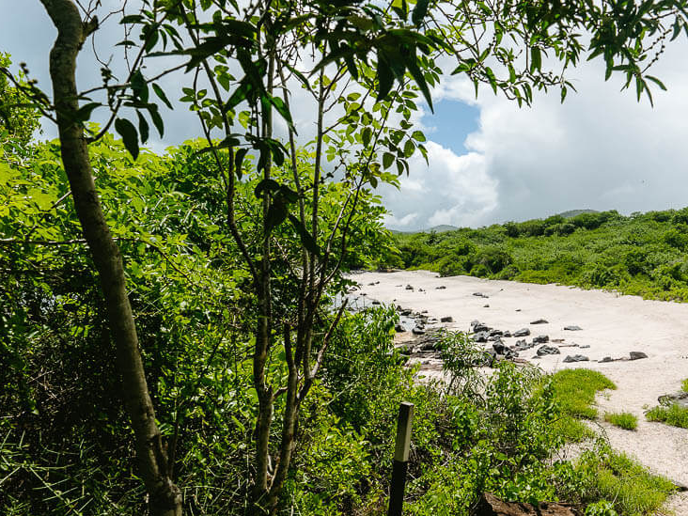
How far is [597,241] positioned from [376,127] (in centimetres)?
4180

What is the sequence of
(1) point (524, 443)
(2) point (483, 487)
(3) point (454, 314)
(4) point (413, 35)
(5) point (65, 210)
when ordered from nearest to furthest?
(4) point (413, 35), (5) point (65, 210), (2) point (483, 487), (1) point (524, 443), (3) point (454, 314)

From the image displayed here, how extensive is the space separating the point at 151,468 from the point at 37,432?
1.95 meters

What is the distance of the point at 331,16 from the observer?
49.8 inches

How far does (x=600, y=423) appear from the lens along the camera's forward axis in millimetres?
8935

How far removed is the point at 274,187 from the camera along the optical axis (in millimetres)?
1246

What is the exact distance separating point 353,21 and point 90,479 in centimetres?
289

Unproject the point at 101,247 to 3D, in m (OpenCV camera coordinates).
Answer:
(-0.62, -0.02, 1.63)

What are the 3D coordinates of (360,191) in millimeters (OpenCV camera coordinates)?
(121, -349, 3097)

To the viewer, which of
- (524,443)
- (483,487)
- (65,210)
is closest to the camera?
(65,210)

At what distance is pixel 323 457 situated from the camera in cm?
365

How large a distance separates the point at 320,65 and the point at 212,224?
3.78 meters

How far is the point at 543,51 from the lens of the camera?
2.55 meters

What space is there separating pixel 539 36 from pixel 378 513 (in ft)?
13.3

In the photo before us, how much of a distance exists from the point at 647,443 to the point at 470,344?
11.1ft

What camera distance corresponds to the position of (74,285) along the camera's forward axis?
129 inches

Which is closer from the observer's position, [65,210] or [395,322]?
[65,210]

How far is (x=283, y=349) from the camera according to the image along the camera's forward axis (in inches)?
166

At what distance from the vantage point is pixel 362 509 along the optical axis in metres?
4.61

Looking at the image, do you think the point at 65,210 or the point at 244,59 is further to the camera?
the point at 65,210

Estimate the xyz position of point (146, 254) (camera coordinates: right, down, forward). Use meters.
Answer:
(-1.03, 0.00, 3.29)

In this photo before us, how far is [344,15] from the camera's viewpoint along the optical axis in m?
1.22
